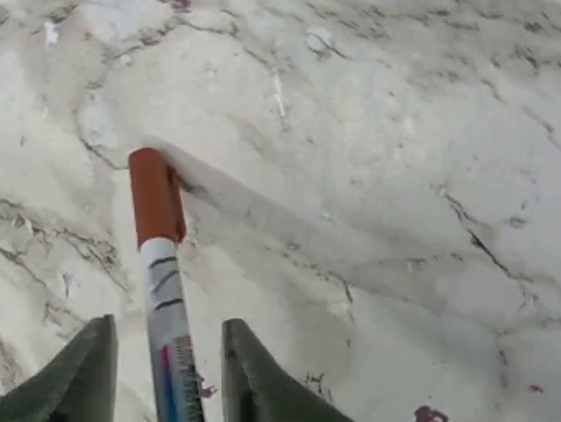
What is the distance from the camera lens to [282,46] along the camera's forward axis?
17.4cm

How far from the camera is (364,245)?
176 mm

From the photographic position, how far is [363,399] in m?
0.188

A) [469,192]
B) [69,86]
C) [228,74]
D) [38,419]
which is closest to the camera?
[38,419]

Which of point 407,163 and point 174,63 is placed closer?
point 407,163

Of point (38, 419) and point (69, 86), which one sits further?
point (69, 86)

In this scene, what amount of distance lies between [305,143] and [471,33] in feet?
0.160

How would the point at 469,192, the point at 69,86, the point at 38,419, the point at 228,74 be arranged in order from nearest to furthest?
the point at 38,419 → the point at 469,192 → the point at 228,74 → the point at 69,86

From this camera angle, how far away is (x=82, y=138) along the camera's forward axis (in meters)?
0.220

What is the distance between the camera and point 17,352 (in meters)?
0.274

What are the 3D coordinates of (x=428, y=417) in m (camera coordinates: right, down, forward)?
(0.040, 0.056, 0.179)

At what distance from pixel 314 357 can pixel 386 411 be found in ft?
0.083

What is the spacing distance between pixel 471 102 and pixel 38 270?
0.177 metres

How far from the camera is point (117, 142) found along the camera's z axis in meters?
0.212

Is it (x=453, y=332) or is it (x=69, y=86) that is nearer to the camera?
(x=453, y=332)

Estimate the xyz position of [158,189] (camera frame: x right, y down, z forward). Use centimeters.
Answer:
(-3.5, -0.6, 18.2)

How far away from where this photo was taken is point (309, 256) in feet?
0.608

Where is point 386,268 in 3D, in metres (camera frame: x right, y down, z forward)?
(0.027, 0.015, 0.174)

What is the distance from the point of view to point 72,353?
114mm

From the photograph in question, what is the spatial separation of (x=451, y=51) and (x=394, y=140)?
0.080ft

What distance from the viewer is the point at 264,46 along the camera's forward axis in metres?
0.177

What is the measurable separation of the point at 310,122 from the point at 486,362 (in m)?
0.076

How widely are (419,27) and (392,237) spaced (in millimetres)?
52
